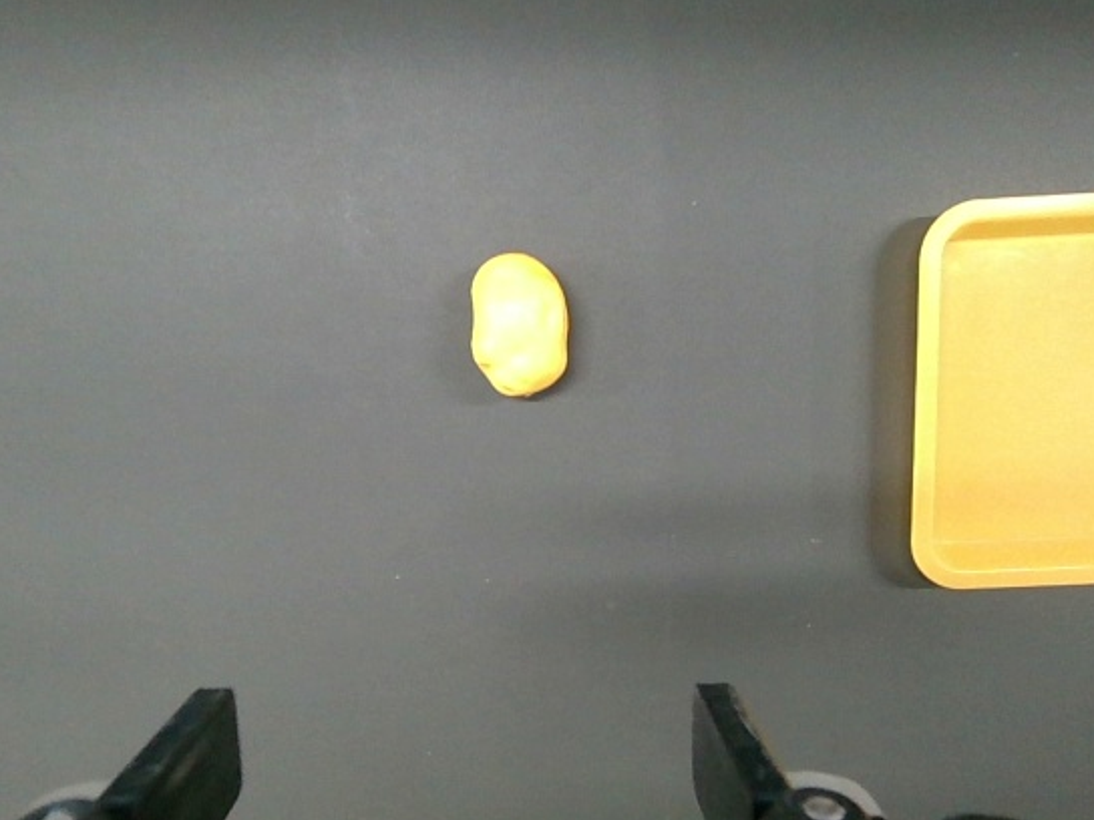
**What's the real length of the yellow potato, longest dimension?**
It's 9.3 cm long.

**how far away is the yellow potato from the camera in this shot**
That's 49.6 cm.

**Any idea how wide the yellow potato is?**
6.4 cm or so.

